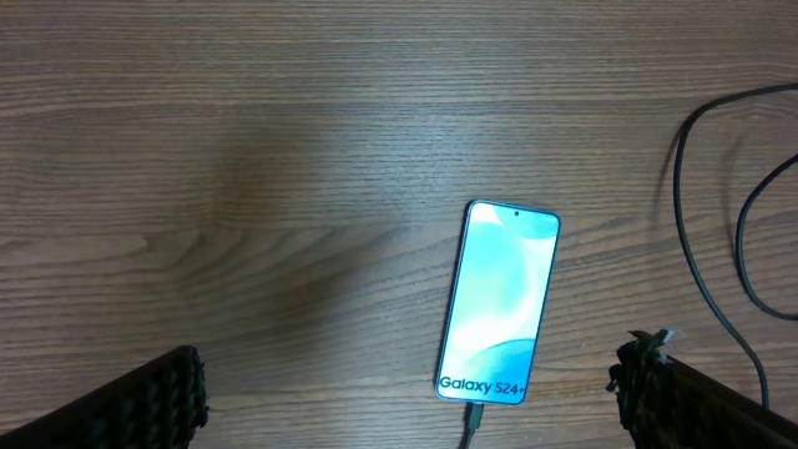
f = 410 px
How long is the phone in reality?
158 millimeters.
